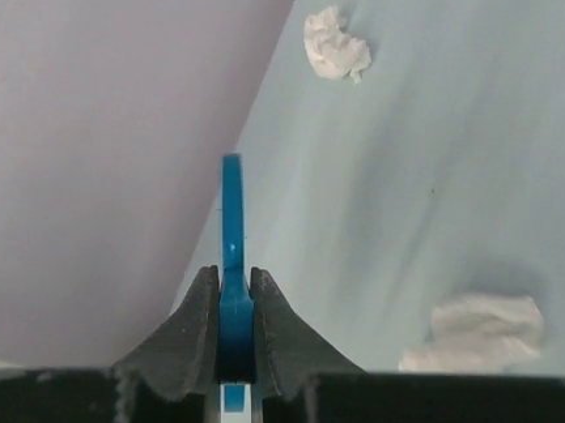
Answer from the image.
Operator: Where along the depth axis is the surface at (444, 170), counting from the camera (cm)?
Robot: 31 centimeters
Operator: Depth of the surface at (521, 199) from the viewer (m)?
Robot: 0.27 meters
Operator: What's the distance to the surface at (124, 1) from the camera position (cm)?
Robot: 49 centimeters
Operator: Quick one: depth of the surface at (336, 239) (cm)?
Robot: 37 centimeters
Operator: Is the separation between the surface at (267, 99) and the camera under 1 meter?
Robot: yes
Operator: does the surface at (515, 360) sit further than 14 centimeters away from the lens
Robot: yes
